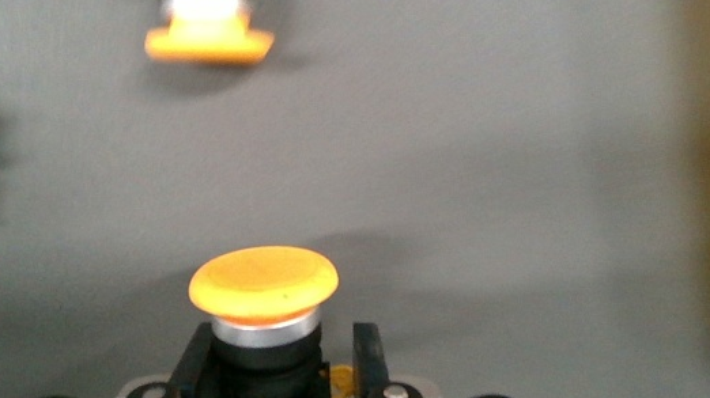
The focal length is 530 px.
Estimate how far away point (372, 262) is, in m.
0.201
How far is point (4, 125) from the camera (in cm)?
18.8
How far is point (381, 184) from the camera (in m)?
0.197
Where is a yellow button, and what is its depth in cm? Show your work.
Position in the image: (269, 284)
Edge pixels: (191, 285), (336, 285)
Span in the image = 336 - 191 = 145 px
Actual span ≈ 3.7 cm
Distance from the camera = focal length × actual span / span in the image = 530 × 3.7 / 145 = 13.5 cm
